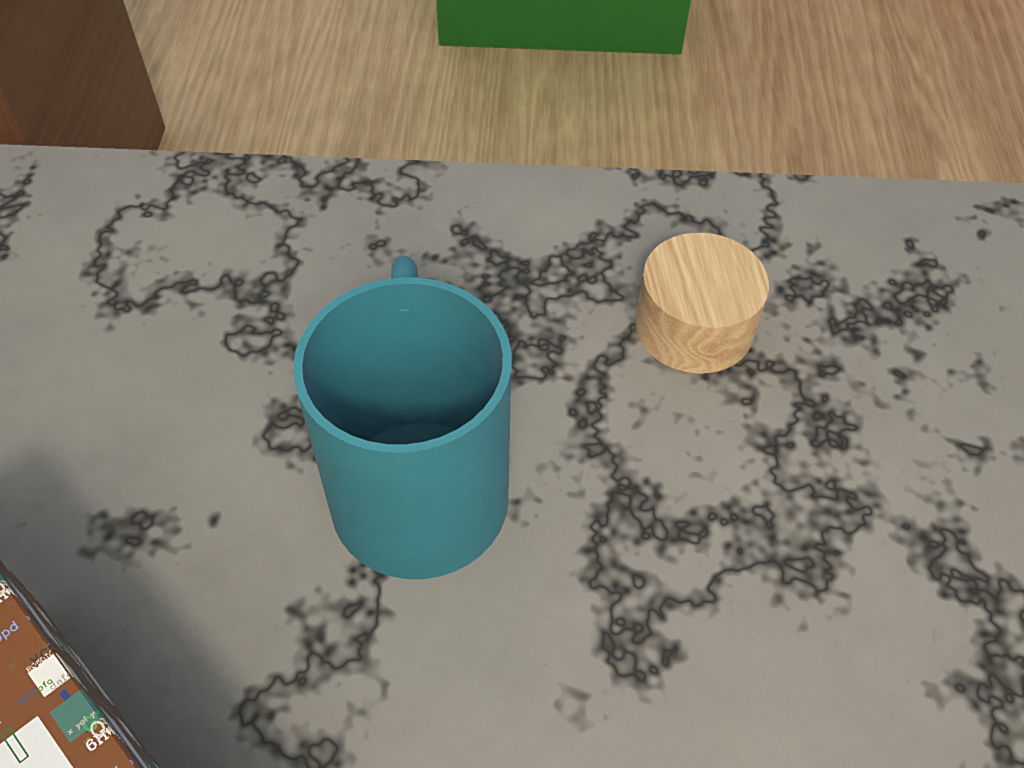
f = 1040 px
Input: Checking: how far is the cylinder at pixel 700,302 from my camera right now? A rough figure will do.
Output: 45cm.
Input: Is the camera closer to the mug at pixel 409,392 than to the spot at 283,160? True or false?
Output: True.
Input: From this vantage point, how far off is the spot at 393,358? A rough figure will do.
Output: 41cm.
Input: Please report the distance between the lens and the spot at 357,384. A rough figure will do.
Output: 41cm.
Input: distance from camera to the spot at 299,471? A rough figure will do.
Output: 44cm.
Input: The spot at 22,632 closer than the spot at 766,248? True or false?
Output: True.
